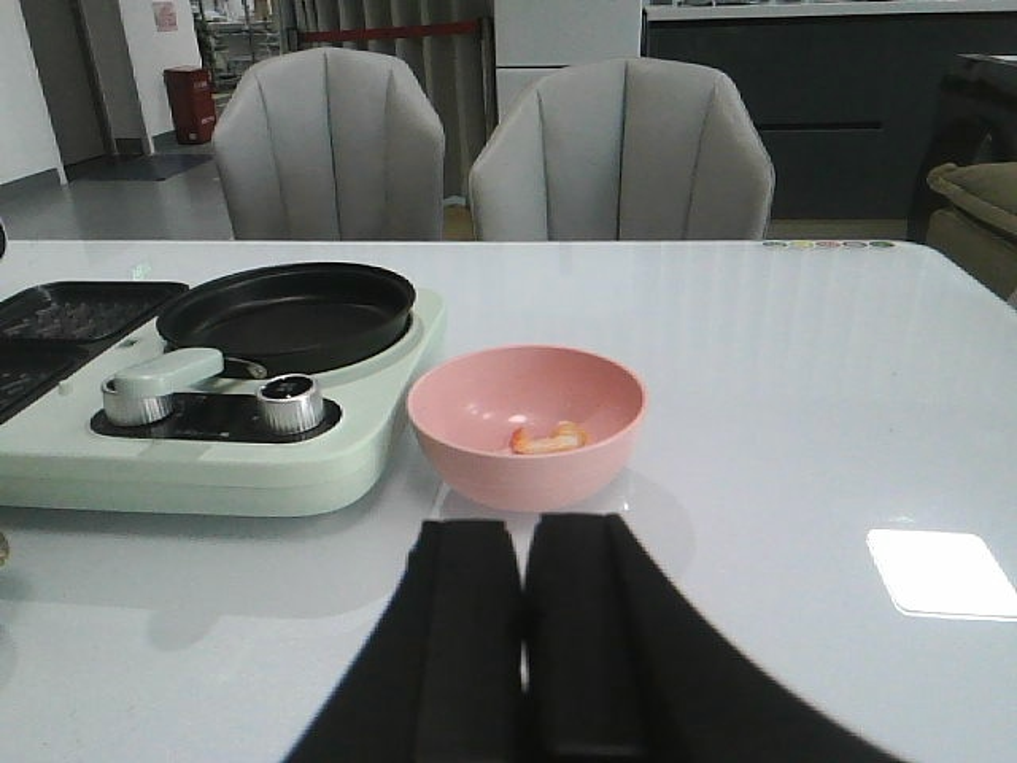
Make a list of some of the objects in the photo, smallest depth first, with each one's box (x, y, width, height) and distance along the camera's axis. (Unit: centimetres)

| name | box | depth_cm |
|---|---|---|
| white square | [866, 529, 151, 91] | 37.8 |
| orange shrimp | [510, 421, 78, 34] | 45.1 |
| pink bowl | [407, 345, 240, 167] | 46.7 |
| black frying pan | [156, 262, 259, 115] | 55.6 |
| beige chair | [469, 59, 305, 181] | 131.4 |
| brown cushion | [926, 208, 91, 91] | 136.1 |
| brown cushion | [928, 162, 89, 73] | 139.8 |
| beige chair | [925, 162, 92, 143] | 141.7 |
| beige chair | [213, 48, 232, 192] | 174.2 |

